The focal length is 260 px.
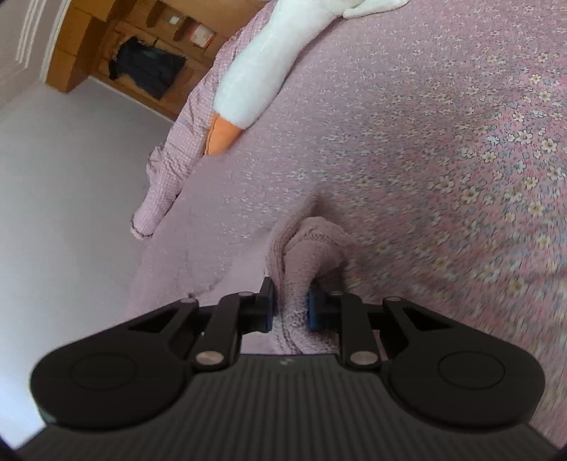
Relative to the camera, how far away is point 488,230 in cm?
11.9

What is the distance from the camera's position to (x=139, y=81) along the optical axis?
2.57 metres

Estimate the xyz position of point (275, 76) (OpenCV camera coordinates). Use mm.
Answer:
(-29, -322, 522)

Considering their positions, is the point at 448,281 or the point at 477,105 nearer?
the point at 448,281

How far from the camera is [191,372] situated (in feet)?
0.17

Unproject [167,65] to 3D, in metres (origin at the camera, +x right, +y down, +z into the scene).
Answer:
(-1.410, -1.823, 2.453)

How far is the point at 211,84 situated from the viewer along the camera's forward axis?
757 millimetres

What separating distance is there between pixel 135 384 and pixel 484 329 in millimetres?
148

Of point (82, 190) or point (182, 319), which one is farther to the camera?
point (82, 190)

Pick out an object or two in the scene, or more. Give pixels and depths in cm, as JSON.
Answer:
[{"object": "garment", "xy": [312, 255], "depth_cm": 13.6}]

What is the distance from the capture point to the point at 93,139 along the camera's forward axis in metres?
2.22

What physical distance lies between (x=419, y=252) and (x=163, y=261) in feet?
2.27

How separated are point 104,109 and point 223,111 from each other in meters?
3.10

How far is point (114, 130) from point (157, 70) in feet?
2.85

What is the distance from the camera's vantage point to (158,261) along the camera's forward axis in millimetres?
734

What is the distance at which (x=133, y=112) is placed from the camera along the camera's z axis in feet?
9.22

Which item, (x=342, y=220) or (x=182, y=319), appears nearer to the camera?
(x=182, y=319)

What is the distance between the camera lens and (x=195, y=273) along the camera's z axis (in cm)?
45.4
